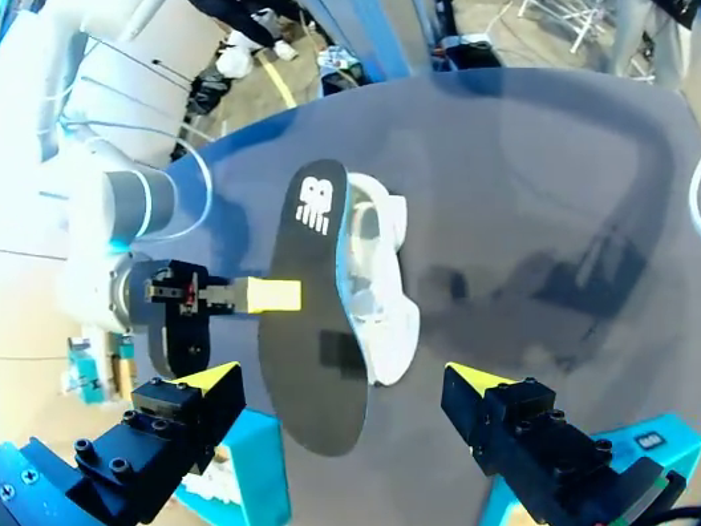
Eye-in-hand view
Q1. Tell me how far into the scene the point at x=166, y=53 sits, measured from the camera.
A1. 147.1 cm

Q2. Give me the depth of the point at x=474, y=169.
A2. 38.5 cm

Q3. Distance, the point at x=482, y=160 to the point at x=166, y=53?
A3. 260.4 cm

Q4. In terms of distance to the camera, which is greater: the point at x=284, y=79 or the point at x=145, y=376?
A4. The point at x=284, y=79

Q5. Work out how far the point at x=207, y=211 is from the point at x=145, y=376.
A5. 61.4 cm

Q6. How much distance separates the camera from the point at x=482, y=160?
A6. 38.1 cm

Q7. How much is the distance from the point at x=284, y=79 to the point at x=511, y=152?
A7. 182.1 cm

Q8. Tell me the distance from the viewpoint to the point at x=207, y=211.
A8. 60.4 cm

